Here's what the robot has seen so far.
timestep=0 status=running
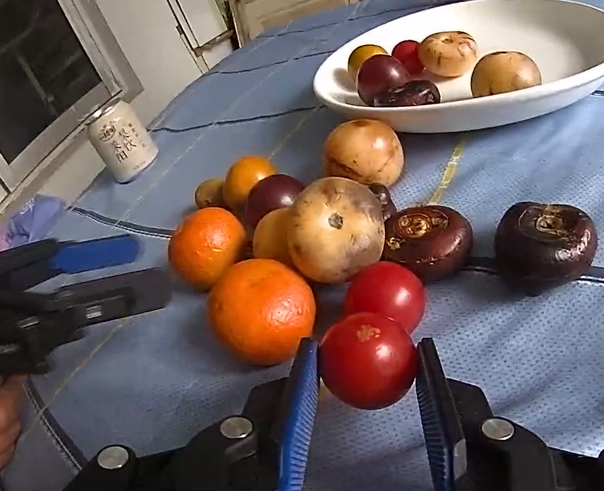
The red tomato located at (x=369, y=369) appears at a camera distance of 4 inches.
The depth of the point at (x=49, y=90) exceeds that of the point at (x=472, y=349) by 43 inches.
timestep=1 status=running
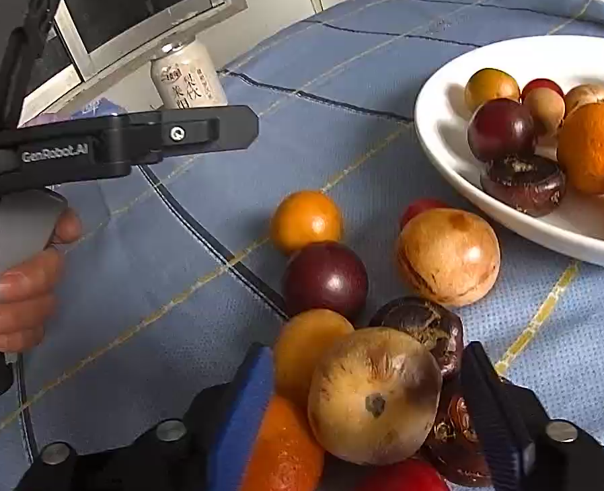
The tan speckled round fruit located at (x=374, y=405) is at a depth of 5 inches.
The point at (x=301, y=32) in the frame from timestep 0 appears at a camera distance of 26 inches.
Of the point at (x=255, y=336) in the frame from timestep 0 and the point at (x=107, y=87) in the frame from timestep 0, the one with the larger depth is the point at (x=107, y=87) in the frame from timestep 0.
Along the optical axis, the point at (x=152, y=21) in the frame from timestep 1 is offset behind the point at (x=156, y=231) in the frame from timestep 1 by 36 inches.
